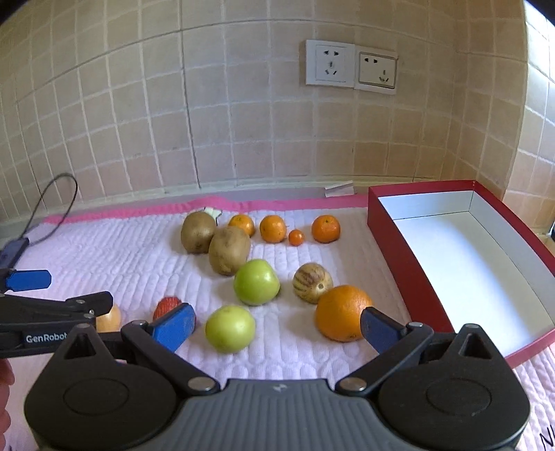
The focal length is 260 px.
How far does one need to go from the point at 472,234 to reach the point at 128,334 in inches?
17.86

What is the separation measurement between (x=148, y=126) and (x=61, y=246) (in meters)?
0.267

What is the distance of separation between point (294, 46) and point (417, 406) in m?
0.459

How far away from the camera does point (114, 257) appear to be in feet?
1.115

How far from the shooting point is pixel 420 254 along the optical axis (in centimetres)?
32.4

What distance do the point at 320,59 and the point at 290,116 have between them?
0.383ft

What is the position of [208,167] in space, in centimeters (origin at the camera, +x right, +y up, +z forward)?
(-13.6, 14.4, 45.2)

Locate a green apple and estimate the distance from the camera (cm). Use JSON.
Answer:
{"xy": [230, 328], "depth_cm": 21.2}

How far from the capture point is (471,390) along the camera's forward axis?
1.69 inches

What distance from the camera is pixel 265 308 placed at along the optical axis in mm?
273

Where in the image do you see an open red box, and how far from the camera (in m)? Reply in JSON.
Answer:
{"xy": [392, 243], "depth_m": 0.297}

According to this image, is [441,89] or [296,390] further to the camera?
[441,89]

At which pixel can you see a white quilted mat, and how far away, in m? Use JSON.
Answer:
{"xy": [121, 250], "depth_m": 0.354}

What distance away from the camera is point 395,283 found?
292 millimetres

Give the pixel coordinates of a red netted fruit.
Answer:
(168, 306)

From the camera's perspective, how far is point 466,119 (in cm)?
35.7

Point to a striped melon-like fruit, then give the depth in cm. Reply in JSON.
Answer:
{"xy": [312, 282], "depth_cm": 26.0}

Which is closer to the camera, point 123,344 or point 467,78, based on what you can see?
point 123,344

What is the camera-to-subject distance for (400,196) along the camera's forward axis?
368mm

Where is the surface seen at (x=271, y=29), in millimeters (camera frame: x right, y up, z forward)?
(-16, 348, 306)

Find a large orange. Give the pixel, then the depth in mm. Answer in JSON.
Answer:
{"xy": [343, 312], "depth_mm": 217}

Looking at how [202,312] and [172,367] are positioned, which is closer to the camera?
[172,367]

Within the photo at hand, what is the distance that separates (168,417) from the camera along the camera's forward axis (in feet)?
0.136
